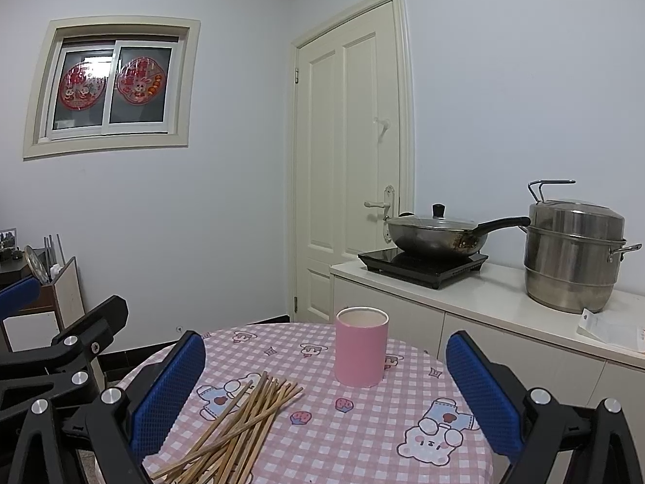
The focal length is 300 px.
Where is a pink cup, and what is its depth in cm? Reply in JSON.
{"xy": [362, 329], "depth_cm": 40.5}
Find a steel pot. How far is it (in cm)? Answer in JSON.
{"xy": [437, 236], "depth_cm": 74.3}
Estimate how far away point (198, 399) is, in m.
0.38
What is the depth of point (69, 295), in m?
0.94
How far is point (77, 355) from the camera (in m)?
0.08
